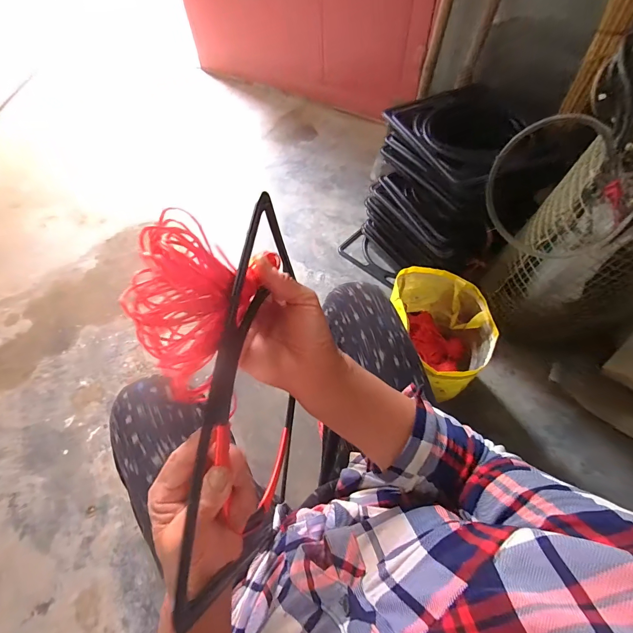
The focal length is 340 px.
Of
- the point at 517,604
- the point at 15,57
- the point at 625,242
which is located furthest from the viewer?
the point at 15,57

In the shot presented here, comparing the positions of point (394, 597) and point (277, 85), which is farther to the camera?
point (277, 85)

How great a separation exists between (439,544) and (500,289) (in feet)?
2.48

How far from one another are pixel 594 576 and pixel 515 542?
4.3cm

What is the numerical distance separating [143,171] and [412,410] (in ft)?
5.51

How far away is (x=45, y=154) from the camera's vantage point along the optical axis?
5.062ft

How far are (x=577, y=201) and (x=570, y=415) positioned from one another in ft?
1.75

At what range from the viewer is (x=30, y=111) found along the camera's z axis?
1659 millimetres

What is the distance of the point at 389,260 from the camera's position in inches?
44.69

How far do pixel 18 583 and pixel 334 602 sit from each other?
0.89 metres

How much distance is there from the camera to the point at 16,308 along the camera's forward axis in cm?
109.0

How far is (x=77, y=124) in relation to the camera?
1656mm

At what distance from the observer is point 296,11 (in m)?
1.39

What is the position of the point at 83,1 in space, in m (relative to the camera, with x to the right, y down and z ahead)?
(-1.157, -1.555, 1.657)

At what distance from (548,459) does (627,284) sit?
44.5 centimetres

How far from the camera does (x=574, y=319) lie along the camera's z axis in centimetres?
76.9

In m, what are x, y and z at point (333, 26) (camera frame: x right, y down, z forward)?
(0.058, -1.109, 1.336)

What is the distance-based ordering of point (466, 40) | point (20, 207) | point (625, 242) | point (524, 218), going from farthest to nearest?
point (20, 207) > point (466, 40) > point (524, 218) > point (625, 242)

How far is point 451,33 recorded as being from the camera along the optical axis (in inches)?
40.67

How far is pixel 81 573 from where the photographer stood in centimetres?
73.5

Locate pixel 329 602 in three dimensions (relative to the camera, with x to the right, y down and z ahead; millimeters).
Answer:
(10, 234, 273)

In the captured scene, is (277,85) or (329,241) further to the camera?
(277,85)

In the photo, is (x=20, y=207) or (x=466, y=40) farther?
(x=20, y=207)
